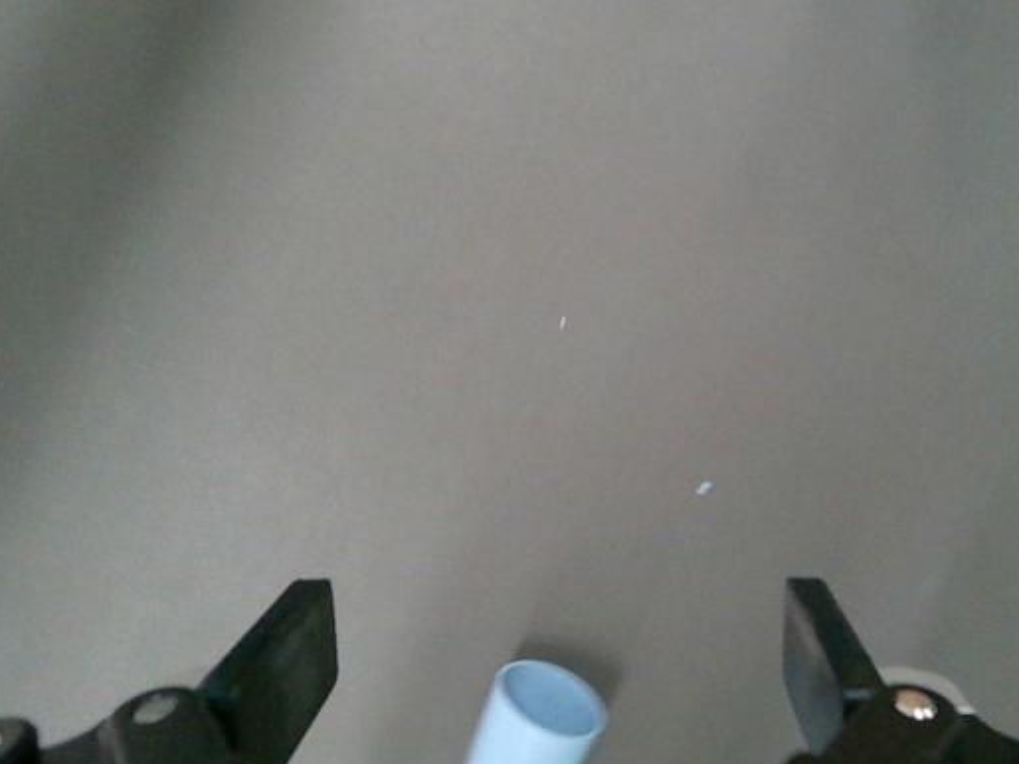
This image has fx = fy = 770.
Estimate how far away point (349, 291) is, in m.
0.533
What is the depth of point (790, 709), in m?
0.582
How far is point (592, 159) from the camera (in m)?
0.545
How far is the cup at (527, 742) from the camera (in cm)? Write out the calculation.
Real span ~ 7.5 cm
Endpoints: (477, 725), (583, 763)
Span in pixels = sqrt((583 - 477)**2 + (763 - 725)**2) = 113 px
Depth = focal length * real span / span in pixels = 770 * 7.5 / 113 = 51.1 cm
